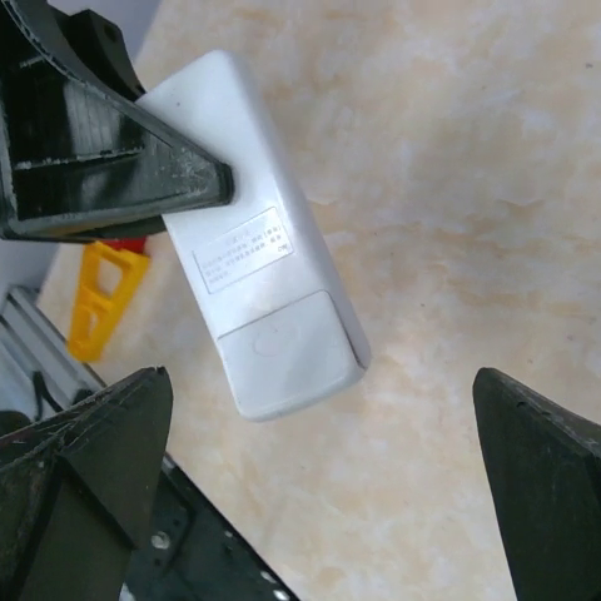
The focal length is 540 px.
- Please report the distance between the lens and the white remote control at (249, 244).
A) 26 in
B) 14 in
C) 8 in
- C
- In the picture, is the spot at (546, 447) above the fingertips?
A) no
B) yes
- A
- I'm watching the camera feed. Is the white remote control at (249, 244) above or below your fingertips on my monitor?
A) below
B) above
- B
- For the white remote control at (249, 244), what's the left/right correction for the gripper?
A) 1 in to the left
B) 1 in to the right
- A
